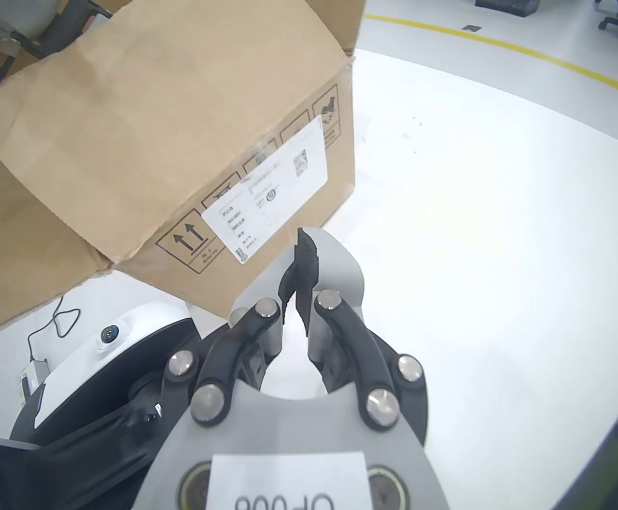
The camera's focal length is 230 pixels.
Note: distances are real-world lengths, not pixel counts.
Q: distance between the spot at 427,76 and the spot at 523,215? 32.5 cm.
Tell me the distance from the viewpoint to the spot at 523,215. 24.8 cm.
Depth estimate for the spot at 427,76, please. 40.7 cm.
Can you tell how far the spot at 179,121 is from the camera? 13.9 cm.
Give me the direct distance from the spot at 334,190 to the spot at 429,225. 12.2 cm.
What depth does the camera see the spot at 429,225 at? 27.1 cm.
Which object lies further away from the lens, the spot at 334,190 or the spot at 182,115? The spot at 334,190.
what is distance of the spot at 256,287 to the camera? 9.8 cm.
